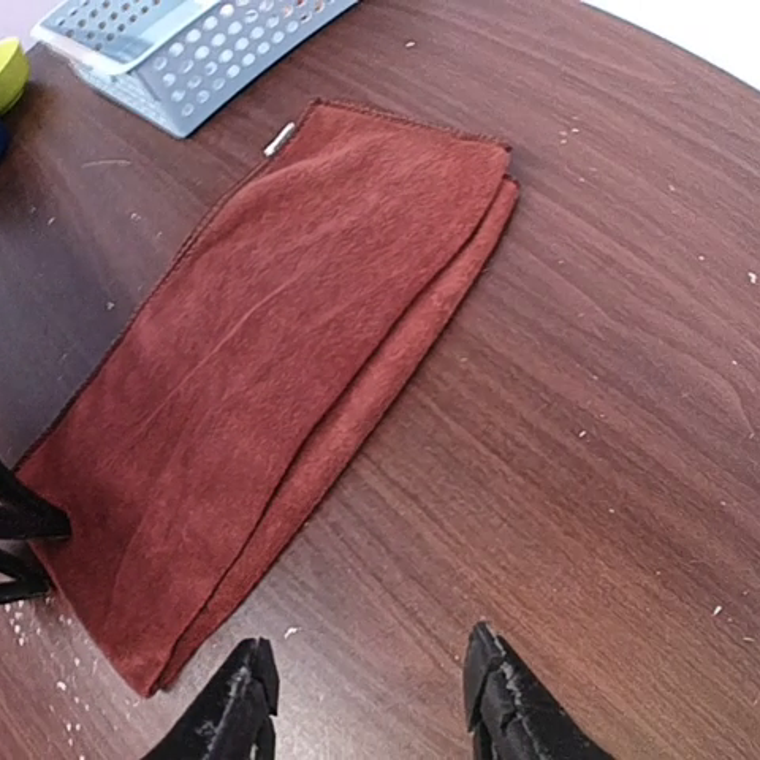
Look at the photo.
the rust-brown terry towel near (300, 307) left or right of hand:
Left
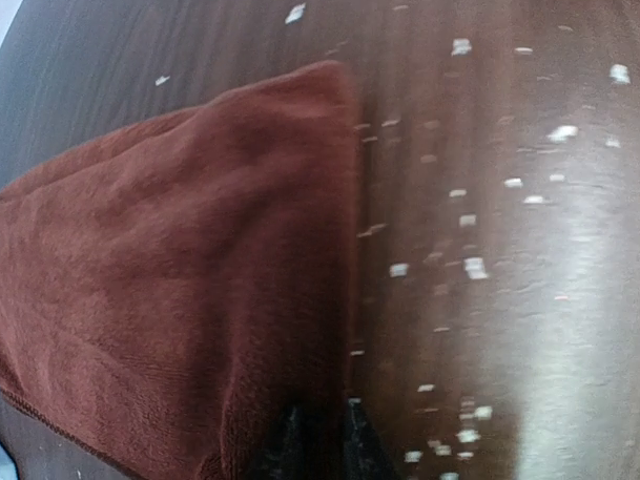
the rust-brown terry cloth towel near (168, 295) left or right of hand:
Left
